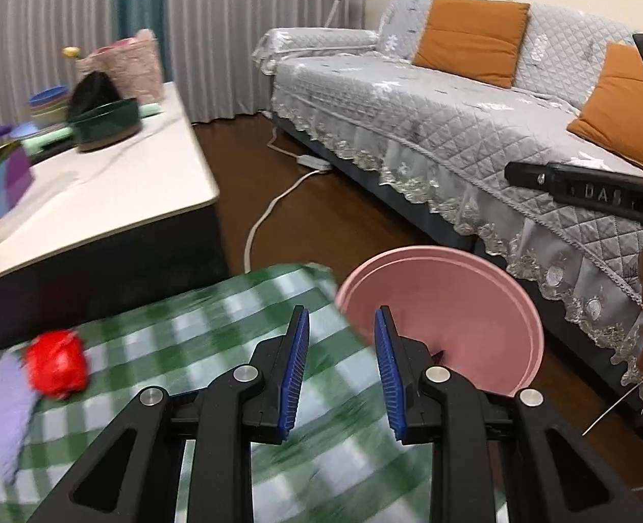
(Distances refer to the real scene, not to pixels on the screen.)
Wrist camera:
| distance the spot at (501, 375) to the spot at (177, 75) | 2.155 meters. |
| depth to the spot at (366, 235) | 0.916 meters. |
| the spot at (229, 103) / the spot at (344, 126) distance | 1.297 meters. |
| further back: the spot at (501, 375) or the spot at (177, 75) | The spot at (177, 75). |
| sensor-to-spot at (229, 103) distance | 1.870 meters. |
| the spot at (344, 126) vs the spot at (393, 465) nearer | The spot at (393, 465). |
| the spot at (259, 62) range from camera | 1.424 meters. |
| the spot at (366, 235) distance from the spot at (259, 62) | 1.206 meters. |
